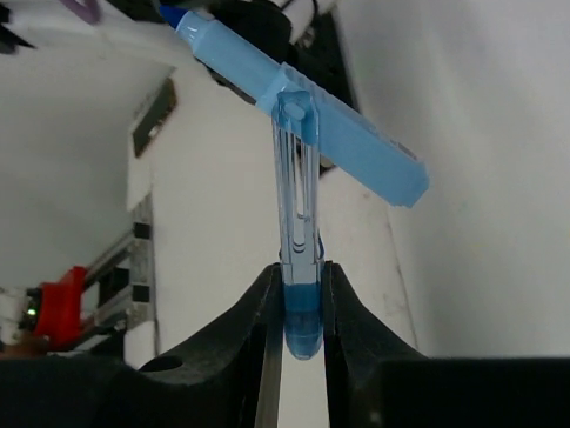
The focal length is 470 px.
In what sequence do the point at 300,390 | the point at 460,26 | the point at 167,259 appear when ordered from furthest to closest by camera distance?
1. the point at 167,259
2. the point at 300,390
3. the point at 460,26

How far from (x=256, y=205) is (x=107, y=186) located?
2.171ft

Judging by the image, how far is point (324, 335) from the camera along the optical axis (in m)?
0.087

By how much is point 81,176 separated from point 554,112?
3.287 ft

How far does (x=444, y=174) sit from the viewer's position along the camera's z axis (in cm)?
38.0

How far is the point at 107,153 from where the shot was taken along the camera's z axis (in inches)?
40.63

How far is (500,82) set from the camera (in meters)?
0.350

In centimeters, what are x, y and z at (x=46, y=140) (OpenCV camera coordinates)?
(-48.1, -14.9, 97.4)

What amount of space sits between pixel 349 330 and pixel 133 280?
74.3cm

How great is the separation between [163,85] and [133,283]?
354 mm

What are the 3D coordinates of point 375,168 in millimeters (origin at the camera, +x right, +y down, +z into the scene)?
(24, -12, 120)

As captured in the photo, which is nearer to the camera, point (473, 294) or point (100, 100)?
point (473, 294)

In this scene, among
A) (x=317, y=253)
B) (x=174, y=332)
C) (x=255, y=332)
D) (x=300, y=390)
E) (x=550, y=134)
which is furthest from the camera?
(x=174, y=332)

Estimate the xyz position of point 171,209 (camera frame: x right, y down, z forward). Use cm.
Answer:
(-17.9, -0.7, 75.4)

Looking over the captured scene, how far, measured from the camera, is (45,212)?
1156 mm

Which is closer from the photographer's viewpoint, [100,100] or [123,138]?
[100,100]

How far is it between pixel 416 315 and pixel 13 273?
126.0cm

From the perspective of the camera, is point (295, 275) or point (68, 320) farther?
point (68, 320)

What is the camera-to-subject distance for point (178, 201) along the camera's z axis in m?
0.739

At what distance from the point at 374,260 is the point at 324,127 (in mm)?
324

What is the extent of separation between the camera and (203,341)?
3.40 inches

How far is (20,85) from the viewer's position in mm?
858

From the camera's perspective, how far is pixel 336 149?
0.120m
